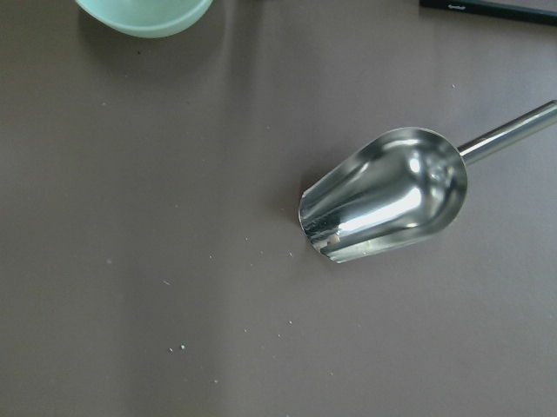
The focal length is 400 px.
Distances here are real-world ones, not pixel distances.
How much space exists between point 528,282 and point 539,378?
93mm

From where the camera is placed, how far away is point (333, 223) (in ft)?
1.192

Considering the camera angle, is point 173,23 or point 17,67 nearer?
point 173,23

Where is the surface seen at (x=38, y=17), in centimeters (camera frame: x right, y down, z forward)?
(-22.4, -17.7, 37.2)

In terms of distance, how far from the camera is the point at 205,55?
0.379 meters

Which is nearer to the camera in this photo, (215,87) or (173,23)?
(173,23)

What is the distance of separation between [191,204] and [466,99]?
0.927ft

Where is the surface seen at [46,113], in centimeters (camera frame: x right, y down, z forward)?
(-21.5, -8.7, 37.1)

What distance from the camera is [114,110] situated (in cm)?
37.4

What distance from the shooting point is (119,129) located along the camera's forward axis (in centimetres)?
37.4

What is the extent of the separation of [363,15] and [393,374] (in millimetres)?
345

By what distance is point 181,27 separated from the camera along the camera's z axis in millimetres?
333

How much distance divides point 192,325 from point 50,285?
13.6 cm

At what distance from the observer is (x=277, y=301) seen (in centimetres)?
37.8

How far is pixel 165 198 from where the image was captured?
1.230ft

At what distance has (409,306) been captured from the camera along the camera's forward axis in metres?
0.384

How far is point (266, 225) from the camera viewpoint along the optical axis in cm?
37.9

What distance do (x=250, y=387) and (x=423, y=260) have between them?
0.665 ft

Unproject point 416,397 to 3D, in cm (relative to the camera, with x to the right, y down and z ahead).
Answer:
(13.0, 18.1, 38.2)

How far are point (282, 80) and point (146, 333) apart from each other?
0.881ft
